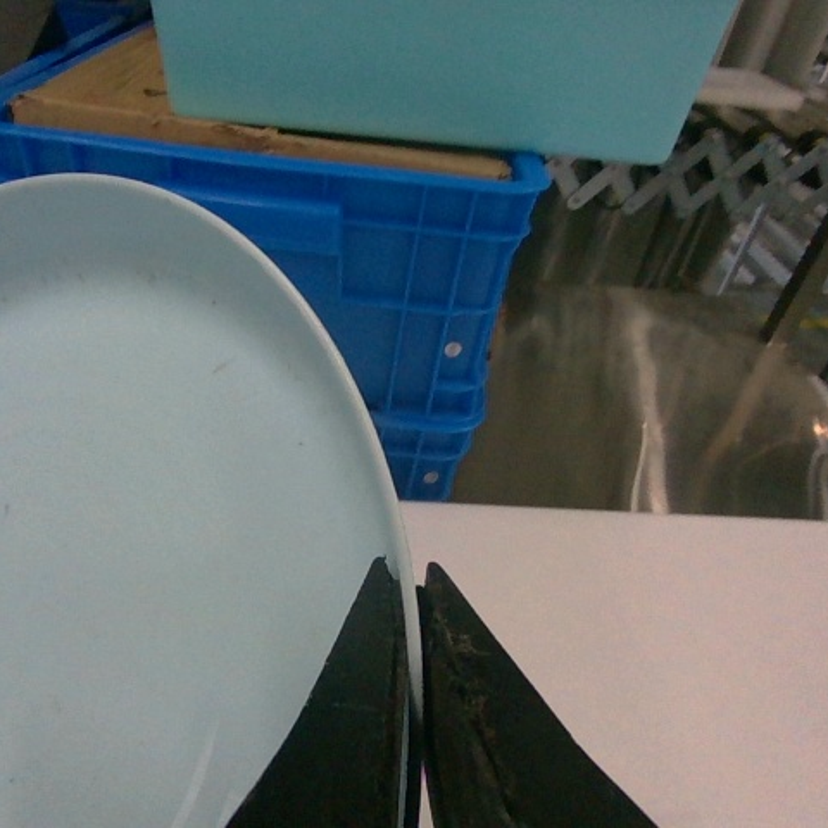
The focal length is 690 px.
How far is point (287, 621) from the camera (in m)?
0.11
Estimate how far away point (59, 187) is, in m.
0.13
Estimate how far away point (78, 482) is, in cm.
13.6
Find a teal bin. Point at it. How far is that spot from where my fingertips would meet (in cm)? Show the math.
Where the fingertips would meet: pixel (402, 583), depth ≈ 10.1 cm
Teal bin: pixel (592, 78), depth ≈ 38.1 cm
Ahead = object depth − fingertip depth = 38.1 − 10.1 = 28.0 cm
Right of the fingertips ≈ 13.1 cm
Down from the fingertips ≈ -21.8 cm
Straight-line distance = √(ahead² + right² + down²) = √(28.0² + 13.1² + (-21.8)²) = 37.8 cm
